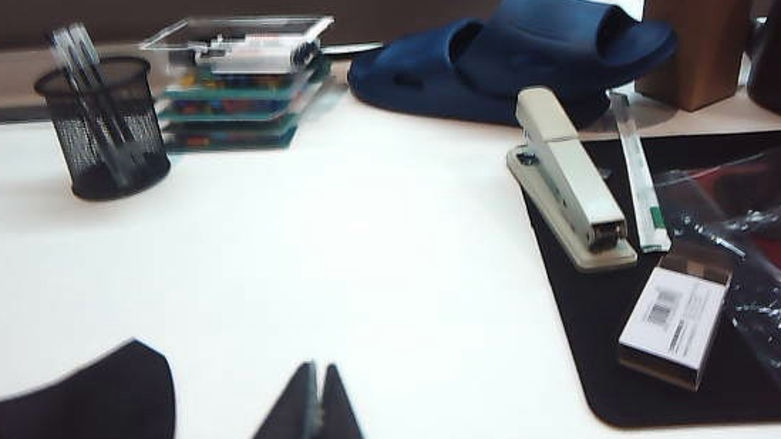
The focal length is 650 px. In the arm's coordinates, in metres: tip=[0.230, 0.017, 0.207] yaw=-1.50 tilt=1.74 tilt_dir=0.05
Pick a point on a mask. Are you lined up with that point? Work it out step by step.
Mask: pixel (78, 415)
Where the gripper would land if lowered vertically: below the picture
Error right in the picture ≈ -0.167 m
Error up in the picture ≈ 0.179 m
Picture right, in the arm's axes = (cos(yaw), sin(yaw)) = (cos(-1.50), sin(-1.50)) = (0.071, -0.997)
Picture up, in the arm's axes = (-sin(yaw), cos(yaw)) = (0.997, 0.071)
Move = error right * picture right + error up * picture up = -0.167 * (0.071, -0.997) + 0.179 * (0.997, 0.071) = (0.167, 0.179) m
Target = tip + move = (0.230, 0.017) + (0.167, 0.179) = (0.397, 0.196) m
Length of the move = sqrt(0.167^2 + 0.179^2) = 0.245 m
Lined up (within 0.02 m)? 0.245 >= 0.02, so no
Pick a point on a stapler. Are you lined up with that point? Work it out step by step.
Stapler: pixel (569, 181)
Where the gripper would land if lowered vertically: below the picture
Error right in the picture ≈ 0.115 m
Error up in the picture ≈ 0.304 m
Picture right, in the arm's axes = (cos(yaw), sin(yaw)) = (cos(-1.50), sin(-1.50)) = (0.071, -0.997)
Picture up, in the arm's axes = (-sin(yaw), cos(yaw)) = (0.997, 0.071)
Move = error right * picture right + error up * picture up = 0.115 * (0.071, -0.997) + 0.304 * (0.997, 0.071) = (0.311, -0.093) m
Target = tip + move = (0.230, 0.017) + (0.311, -0.093) = (0.541, -0.076) m
Length of the move = sqrt(0.311^2 + (-0.093)^2) = 0.325 m
Lined up (within 0.02 m)? 0.325 >= 0.02, so no
